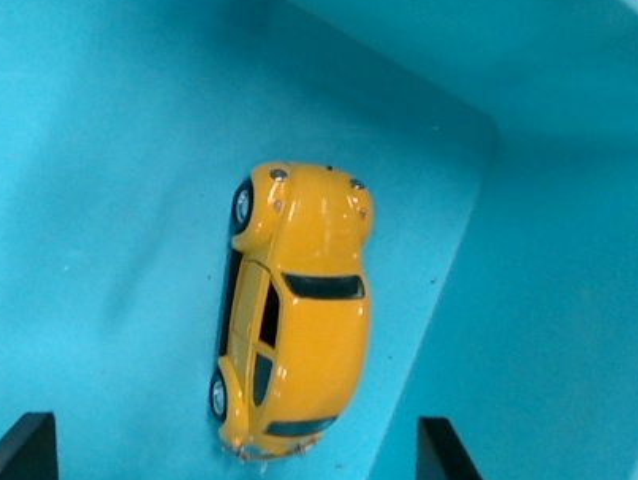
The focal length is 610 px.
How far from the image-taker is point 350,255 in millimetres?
212

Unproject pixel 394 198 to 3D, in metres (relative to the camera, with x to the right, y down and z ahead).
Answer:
(0.031, -0.017, 0.253)

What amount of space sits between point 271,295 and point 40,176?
82 millimetres

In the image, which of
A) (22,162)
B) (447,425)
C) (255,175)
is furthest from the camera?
(255,175)

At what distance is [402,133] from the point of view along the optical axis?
24.8 centimetres

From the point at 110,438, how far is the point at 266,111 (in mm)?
128

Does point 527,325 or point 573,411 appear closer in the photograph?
point 573,411

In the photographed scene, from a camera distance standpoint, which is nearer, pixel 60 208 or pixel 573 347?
pixel 60 208

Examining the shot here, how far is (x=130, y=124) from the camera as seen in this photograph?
0.643 ft

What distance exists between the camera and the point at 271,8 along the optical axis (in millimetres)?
211

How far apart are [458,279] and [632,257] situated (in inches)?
2.94

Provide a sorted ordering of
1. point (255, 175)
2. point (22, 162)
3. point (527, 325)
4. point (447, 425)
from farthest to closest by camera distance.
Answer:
point (527, 325) → point (255, 175) → point (22, 162) → point (447, 425)

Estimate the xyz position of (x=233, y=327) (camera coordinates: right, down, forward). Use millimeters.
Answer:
(-30, 31, 217)

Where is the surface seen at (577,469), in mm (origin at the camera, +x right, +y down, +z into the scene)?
(83, 74, 206)

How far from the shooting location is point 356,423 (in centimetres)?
26.7

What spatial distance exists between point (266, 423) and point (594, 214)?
137 mm

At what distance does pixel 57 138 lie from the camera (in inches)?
7.32

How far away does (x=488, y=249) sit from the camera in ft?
0.851

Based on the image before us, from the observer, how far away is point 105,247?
0.657 feet

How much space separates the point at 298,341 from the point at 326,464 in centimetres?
9.0

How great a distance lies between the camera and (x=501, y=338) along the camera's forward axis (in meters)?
0.243

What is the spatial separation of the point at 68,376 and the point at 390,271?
0.130m

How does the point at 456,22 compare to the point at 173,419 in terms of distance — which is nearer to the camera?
the point at 456,22
